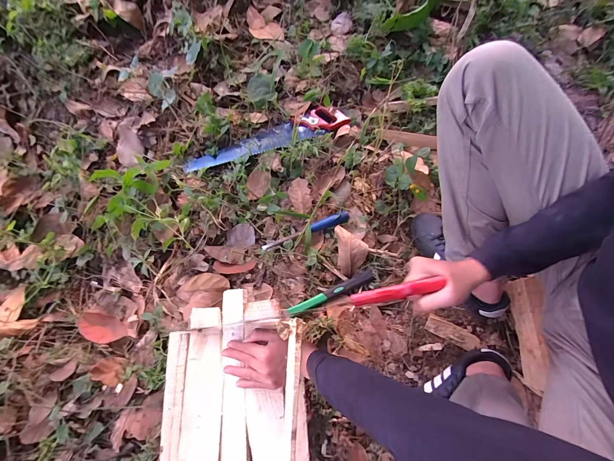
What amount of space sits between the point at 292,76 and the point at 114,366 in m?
0.866

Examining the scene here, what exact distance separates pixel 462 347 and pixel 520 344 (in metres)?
0.112

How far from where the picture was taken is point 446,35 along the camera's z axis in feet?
2.818

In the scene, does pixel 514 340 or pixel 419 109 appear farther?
pixel 419 109

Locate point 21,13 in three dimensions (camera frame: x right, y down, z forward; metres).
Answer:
(-0.813, -0.619, 0.813)

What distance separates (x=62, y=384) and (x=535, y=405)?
97.4 cm

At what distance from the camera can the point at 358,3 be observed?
35.73 inches

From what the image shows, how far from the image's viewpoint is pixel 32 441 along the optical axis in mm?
552

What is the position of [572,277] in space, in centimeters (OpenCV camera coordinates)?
(40.6, 7.2, 43.6)

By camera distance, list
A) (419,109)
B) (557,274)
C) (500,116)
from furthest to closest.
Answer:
(419,109)
(557,274)
(500,116)

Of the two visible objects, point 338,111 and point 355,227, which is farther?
point 338,111

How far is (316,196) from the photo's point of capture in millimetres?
737

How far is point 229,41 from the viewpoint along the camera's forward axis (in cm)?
91.7

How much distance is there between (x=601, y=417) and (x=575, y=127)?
0.366 meters

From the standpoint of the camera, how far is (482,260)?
40.8 centimetres

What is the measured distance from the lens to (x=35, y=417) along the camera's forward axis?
1.796 feet

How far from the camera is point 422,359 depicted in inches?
24.75

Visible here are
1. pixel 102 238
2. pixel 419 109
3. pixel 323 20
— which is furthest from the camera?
pixel 323 20

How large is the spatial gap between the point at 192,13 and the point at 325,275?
0.995m

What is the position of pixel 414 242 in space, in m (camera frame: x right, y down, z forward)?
(0.271, 0.030, 0.720)

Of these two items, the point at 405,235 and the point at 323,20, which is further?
the point at 323,20

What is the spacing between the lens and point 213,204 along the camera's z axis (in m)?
0.676

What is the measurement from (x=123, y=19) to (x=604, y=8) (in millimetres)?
1539
